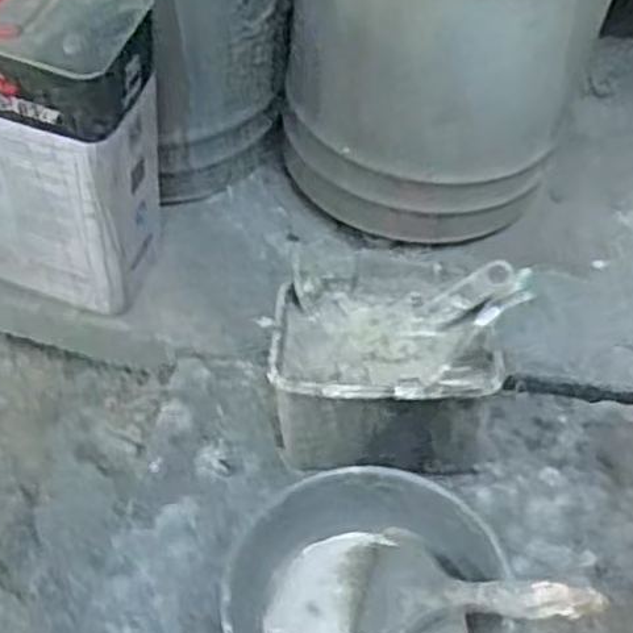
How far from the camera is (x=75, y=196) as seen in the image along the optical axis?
658mm

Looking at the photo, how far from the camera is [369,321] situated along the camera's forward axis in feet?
2.132

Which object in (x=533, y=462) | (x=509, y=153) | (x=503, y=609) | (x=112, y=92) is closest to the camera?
(x=503, y=609)

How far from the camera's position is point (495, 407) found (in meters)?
0.711

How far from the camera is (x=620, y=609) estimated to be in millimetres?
598

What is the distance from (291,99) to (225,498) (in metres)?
0.363

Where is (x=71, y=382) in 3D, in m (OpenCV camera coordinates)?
(-0.222, 0.060, 0.810)

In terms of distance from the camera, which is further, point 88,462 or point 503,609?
point 88,462

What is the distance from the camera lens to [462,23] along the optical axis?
0.665 m

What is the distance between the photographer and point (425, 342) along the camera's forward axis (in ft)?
2.087

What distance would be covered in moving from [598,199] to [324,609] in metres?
0.495

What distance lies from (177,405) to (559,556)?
12.25 inches

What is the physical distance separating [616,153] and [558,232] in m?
0.119

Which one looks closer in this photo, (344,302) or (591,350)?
(344,302)

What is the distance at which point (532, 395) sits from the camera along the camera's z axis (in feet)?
2.353

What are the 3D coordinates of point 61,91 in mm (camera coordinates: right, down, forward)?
(-162, -142, 582)

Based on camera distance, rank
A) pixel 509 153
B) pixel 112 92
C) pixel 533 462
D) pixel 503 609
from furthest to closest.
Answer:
pixel 509 153 → pixel 533 462 → pixel 112 92 → pixel 503 609

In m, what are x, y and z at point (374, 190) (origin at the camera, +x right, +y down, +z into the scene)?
(0.049, -0.107, 0.789)

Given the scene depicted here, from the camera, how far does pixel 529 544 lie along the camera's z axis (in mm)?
635

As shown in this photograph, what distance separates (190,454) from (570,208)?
0.433m

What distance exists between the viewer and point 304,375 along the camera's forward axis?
62.1cm

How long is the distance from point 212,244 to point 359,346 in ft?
0.794
